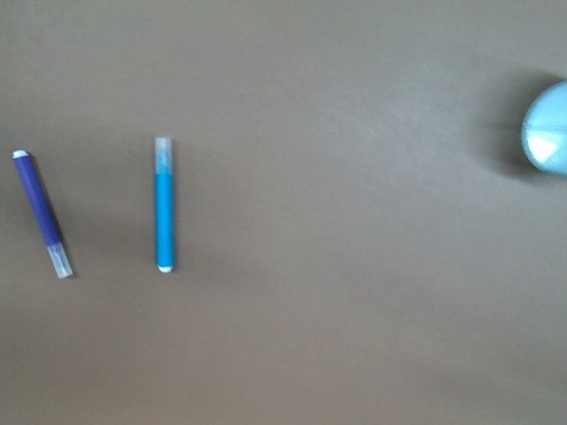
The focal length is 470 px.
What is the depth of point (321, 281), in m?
0.486
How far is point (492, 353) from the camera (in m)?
0.495
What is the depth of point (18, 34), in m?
0.433
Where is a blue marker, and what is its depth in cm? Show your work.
Pixel: (23, 161)
Edges: (19, 150), (65, 277)
Size in the image = √((65 - 19)² + (277 - 150)²) = 135 px
True size ≈ 13.2 cm
Depth = focal length · true size / size in the image = 470 · 13.2 / 135 = 46.0 cm
